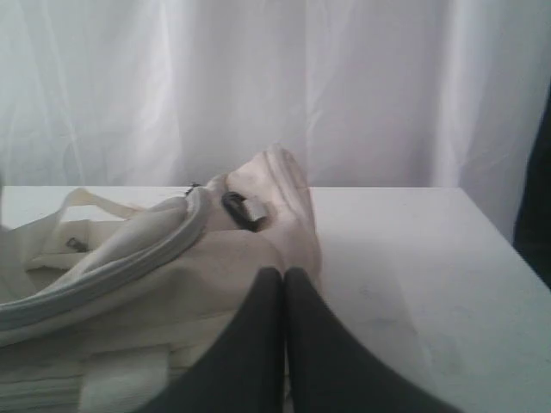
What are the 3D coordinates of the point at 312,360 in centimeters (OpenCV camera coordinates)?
(0.6, 3.0, 7.3)

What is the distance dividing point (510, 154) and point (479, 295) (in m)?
0.384

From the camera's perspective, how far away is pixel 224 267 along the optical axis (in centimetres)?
24.4

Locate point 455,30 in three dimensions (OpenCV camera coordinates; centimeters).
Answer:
(30.4, -26.5, 71.8)

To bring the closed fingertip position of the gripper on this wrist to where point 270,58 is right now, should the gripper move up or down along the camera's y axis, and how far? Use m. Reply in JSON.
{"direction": "up", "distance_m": 0.263}

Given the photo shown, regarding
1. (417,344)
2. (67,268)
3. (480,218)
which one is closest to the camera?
(417,344)

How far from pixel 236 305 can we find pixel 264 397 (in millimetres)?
176

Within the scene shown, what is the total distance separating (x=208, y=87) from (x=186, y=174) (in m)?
0.180

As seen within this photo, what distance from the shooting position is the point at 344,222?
638 mm

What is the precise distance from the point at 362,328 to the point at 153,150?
1.852ft

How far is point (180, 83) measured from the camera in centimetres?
78.0

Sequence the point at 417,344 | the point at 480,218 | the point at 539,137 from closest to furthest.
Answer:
the point at 417,344, the point at 480,218, the point at 539,137

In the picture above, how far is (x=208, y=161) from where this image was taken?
83.2 centimetres

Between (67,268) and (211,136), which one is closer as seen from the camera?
(67,268)

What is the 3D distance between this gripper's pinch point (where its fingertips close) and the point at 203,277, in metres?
0.123

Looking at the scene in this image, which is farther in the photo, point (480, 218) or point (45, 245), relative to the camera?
point (480, 218)

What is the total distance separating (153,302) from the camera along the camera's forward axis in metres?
0.228

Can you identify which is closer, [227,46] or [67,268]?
[67,268]

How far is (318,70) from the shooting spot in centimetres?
75.3

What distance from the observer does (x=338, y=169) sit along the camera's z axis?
82.8 cm

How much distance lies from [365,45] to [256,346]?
2.391 feet

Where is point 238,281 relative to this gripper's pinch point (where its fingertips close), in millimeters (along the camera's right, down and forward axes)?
(-22, 19, 119)

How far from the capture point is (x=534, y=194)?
2.561ft

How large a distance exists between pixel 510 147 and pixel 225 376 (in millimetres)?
804

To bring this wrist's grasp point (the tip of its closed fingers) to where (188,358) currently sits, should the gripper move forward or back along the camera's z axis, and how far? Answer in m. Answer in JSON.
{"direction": "forward", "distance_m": 0.095}

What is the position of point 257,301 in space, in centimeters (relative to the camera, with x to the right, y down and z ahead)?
(-0.4, 2.6, 9.6)

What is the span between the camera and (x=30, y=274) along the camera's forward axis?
472 mm
